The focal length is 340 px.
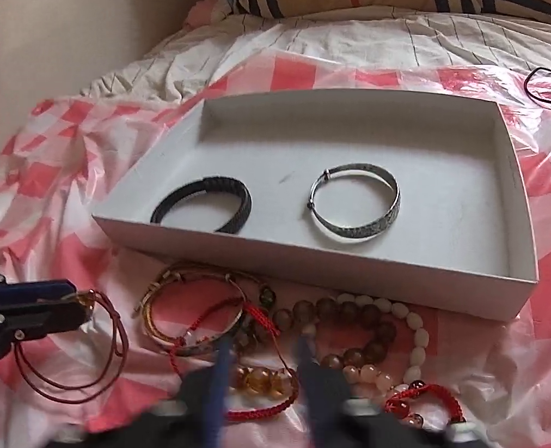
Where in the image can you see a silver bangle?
(355,209)

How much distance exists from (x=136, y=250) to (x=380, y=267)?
0.573 ft

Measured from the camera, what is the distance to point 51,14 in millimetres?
587

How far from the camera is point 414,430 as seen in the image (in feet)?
0.218

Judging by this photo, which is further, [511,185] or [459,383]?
[511,185]

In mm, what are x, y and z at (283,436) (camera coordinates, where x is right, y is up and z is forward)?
(4, -88, 120)

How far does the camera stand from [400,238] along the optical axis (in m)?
0.192

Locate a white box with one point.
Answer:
[519, 279]

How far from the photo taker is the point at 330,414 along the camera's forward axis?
0.075 metres

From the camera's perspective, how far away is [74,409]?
5.35 inches

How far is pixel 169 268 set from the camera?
0.212 meters

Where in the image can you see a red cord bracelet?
(257, 407)

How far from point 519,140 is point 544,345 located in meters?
0.192

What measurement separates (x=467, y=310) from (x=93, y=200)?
0.323 m

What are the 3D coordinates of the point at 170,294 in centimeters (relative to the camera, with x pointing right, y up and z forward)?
(-6.5, -4.3, 19.7)

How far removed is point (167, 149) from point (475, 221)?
10.48 inches

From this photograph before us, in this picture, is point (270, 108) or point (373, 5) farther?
point (373, 5)

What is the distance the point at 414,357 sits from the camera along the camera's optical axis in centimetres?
13.8

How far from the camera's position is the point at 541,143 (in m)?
0.213

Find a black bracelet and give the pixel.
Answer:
(203, 211)

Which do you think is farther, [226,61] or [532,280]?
[226,61]
